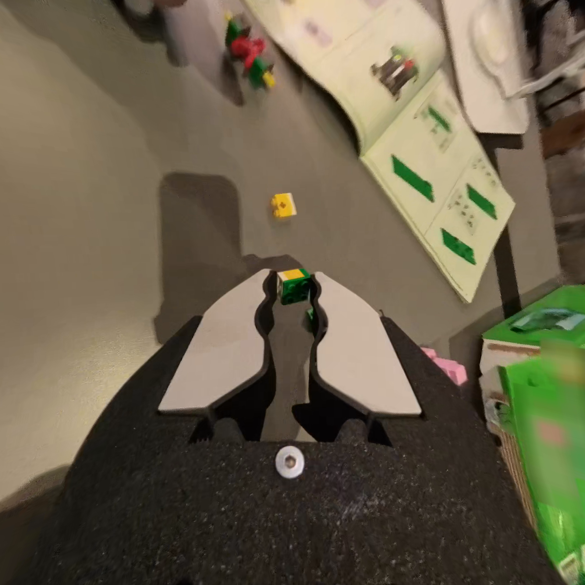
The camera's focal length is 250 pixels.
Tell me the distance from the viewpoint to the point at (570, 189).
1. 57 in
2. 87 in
2
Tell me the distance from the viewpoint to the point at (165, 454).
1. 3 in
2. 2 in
2
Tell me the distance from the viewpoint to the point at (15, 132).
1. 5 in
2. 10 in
1
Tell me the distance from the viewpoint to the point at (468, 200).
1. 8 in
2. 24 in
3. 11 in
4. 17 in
3
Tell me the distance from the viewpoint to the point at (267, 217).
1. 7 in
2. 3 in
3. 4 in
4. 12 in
1
